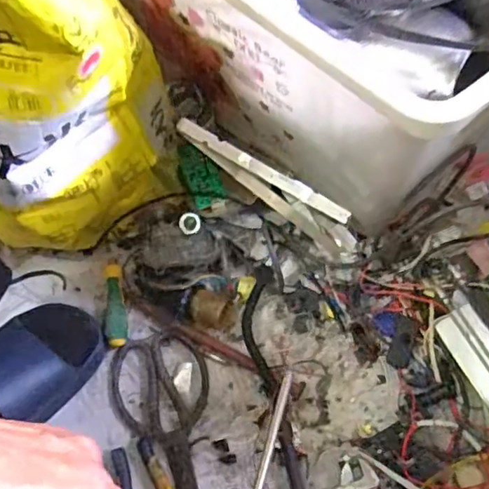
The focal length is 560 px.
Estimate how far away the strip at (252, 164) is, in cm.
62.2
